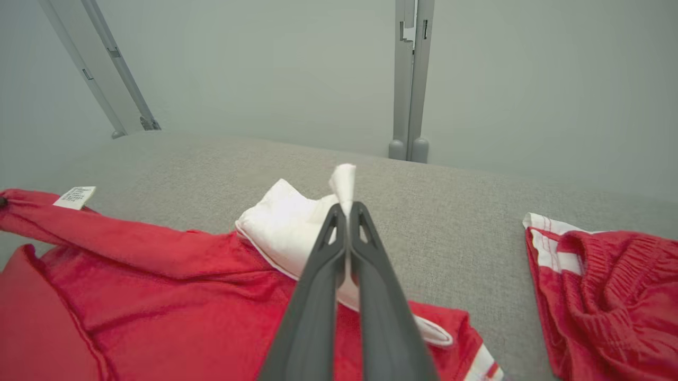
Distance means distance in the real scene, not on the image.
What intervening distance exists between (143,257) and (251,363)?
0.433 feet

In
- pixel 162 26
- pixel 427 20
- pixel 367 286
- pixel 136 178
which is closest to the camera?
pixel 367 286

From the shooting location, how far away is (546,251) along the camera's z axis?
0.657ft

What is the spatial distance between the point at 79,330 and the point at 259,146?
32.9cm

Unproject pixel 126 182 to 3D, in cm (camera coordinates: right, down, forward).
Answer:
(-32.7, -1.0, 39.6)

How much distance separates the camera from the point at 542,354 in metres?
0.156

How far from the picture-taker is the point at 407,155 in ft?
2.220

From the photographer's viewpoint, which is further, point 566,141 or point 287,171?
point 566,141

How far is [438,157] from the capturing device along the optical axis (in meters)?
0.650

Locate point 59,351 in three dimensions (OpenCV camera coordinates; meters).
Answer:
(-0.195, 0.114, 0.168)

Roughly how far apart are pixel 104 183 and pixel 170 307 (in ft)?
1.108

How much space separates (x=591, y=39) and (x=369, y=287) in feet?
2.008

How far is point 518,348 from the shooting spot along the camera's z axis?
0.525ft

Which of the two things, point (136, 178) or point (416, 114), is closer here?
point (136, 178)

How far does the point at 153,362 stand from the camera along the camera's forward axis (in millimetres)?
170

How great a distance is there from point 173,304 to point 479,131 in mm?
619

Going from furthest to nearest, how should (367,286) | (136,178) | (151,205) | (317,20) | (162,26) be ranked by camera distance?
(162,26) > (317,20) > (136,178) > (151,205) > (367,286)

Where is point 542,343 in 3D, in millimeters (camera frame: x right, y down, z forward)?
(131, 99, 161)

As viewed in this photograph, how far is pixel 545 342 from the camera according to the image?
6.32 inches

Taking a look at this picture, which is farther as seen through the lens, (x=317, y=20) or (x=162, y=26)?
(x=162, y=26)

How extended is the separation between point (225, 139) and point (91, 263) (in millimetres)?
297

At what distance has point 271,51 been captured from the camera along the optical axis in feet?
2.124

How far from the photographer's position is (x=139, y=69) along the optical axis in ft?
2.800
